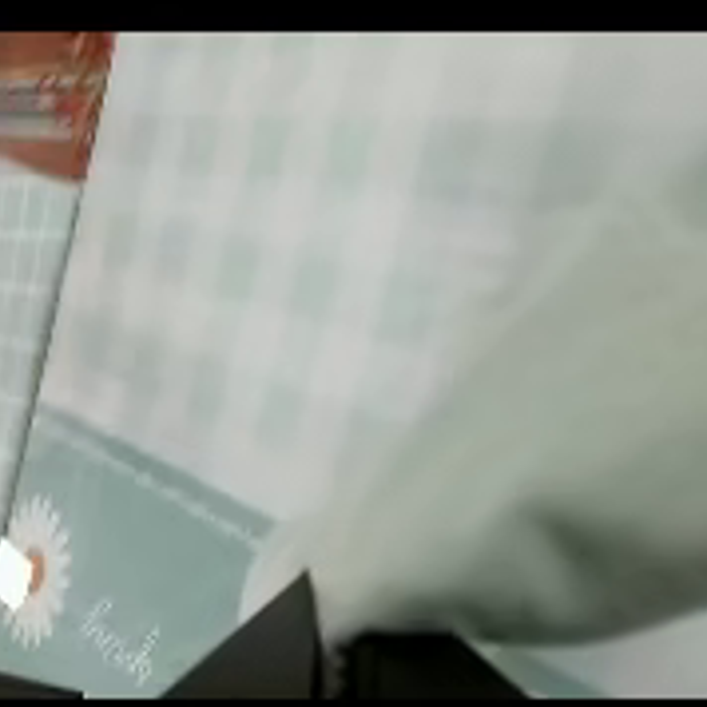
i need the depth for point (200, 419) About 619 mm.
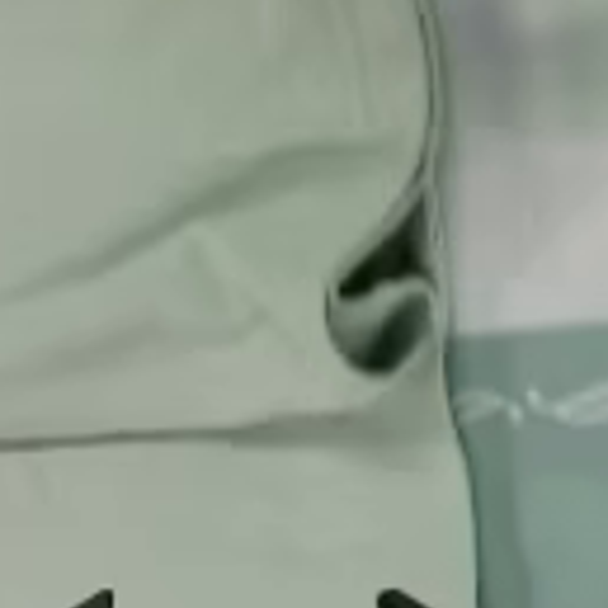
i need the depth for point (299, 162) About 283 mm.
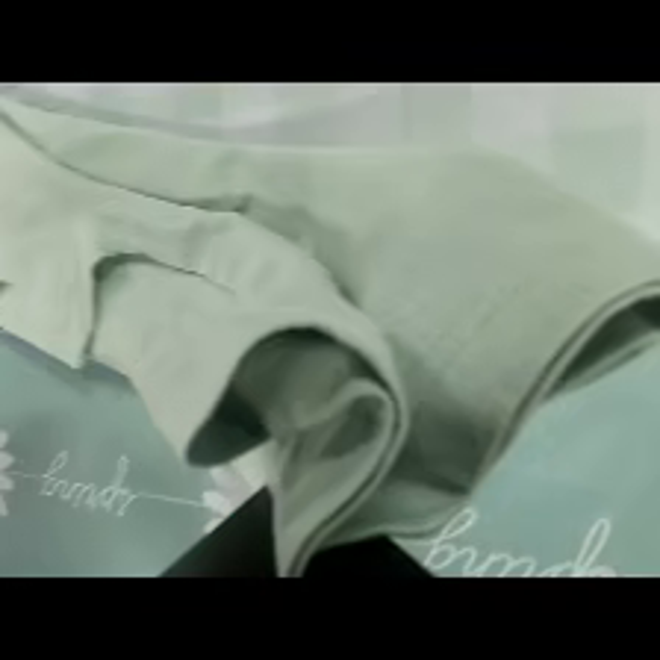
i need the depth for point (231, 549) About 143 mm.
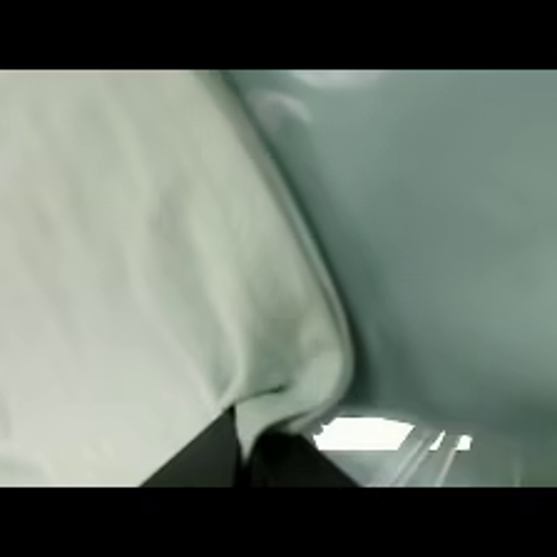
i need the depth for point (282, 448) About 152 mm.
